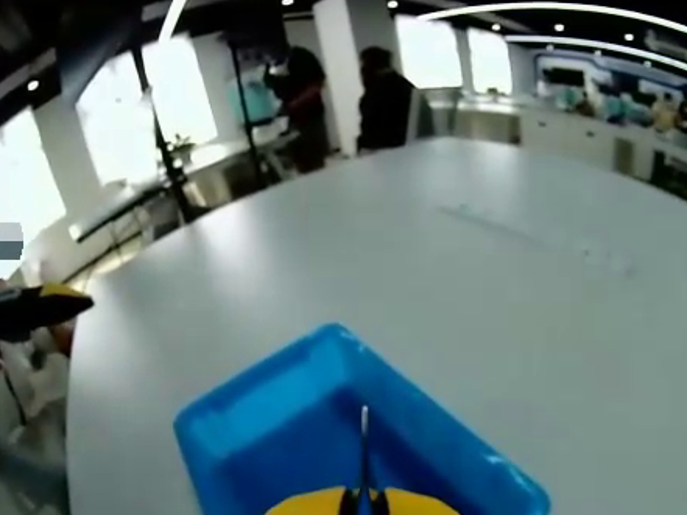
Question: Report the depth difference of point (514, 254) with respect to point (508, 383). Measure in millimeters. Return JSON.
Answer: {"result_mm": 148}

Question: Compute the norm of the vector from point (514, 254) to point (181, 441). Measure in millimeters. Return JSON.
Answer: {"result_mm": 371}

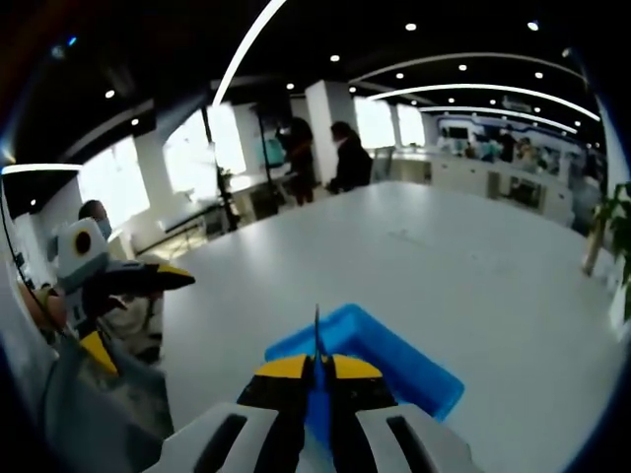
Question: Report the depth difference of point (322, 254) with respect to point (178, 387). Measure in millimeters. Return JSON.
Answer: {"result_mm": 280}

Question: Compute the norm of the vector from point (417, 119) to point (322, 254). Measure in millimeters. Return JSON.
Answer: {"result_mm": 6602}

